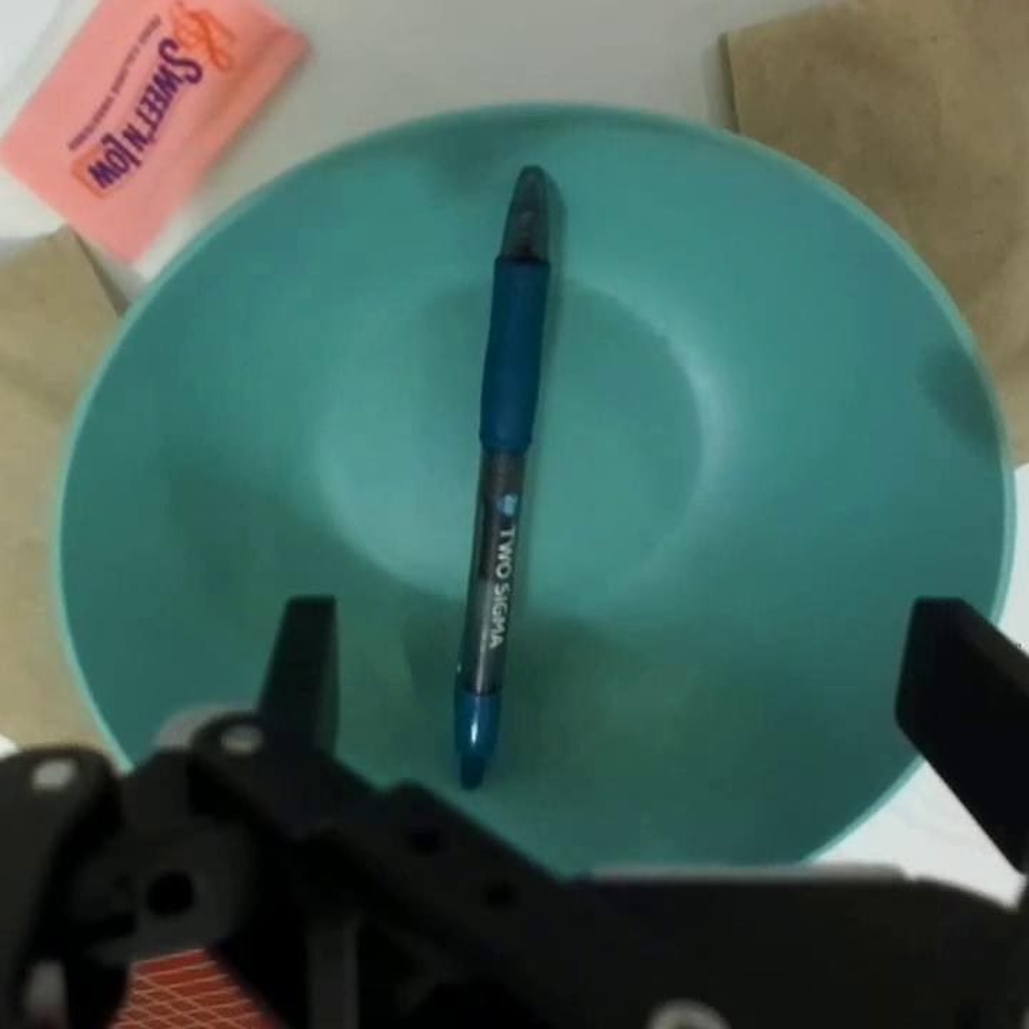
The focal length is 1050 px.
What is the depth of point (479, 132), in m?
0.160
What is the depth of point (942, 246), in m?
0.222
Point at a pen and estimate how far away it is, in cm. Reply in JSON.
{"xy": [522, 266], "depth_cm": 20.2}
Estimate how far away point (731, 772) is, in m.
0.239
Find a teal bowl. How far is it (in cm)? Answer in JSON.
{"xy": [771, 495], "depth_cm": 23.5}
